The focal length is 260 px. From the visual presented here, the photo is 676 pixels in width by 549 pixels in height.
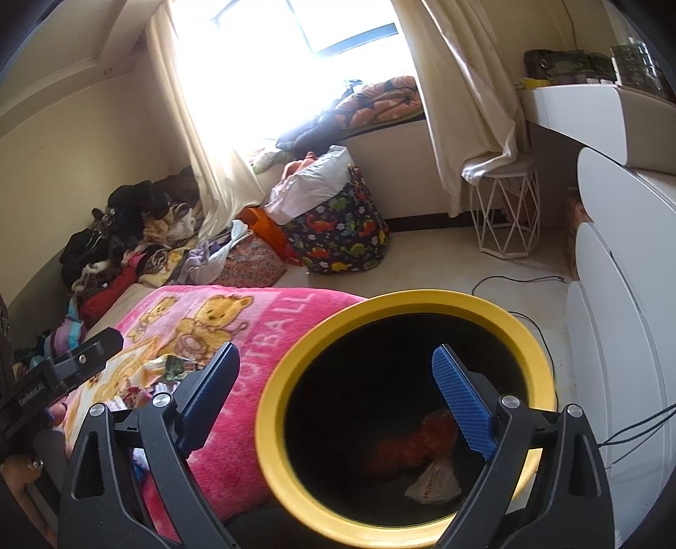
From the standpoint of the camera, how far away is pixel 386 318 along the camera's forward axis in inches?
11.96

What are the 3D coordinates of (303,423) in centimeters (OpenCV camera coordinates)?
(-3.6, 15.5, 24.3)

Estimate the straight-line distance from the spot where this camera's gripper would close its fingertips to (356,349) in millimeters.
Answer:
187

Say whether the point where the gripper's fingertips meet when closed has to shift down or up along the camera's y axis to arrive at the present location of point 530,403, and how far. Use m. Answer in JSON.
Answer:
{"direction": "down", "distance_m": 0.066}

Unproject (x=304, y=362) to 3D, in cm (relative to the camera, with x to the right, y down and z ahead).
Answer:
(-3.5, 9.5, 27.8)

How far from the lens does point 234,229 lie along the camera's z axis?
1.522 meters

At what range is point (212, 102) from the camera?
1434 millimetres

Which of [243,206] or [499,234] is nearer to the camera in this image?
[499,234]

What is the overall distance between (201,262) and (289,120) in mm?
1123

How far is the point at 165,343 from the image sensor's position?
441mm

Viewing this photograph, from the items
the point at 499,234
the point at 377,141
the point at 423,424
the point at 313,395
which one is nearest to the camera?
the point at 313,395

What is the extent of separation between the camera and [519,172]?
2.520ft

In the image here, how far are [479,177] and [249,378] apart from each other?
1.040 metres

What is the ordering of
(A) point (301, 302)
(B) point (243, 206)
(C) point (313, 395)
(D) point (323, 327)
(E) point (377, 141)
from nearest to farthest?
(C) point (313, 395)
(D) point (323, 327)
(A) point (301, 302)
(E) point (377, 141)
(B) point (243, 206)

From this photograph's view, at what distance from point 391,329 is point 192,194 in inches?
75.72

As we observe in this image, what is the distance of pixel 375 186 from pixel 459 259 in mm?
637

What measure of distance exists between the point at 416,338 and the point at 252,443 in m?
0.233

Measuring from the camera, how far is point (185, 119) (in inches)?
53.84

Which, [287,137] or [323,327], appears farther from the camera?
[287,137]

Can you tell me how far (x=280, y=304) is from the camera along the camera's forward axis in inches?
16.89

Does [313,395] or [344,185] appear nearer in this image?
[313,395]

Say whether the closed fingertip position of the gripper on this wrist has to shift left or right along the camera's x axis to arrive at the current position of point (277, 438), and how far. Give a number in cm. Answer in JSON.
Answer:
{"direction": "left", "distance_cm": 5.5}

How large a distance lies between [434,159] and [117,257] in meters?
2.079

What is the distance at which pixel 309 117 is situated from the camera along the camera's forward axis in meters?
1.382

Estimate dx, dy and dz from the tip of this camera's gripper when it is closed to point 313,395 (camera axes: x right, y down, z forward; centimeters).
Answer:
(-2.7, 9.8, 14.3)

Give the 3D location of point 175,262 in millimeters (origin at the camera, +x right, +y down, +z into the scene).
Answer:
(-1128, -104, 1571)

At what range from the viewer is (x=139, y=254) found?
1.423 m
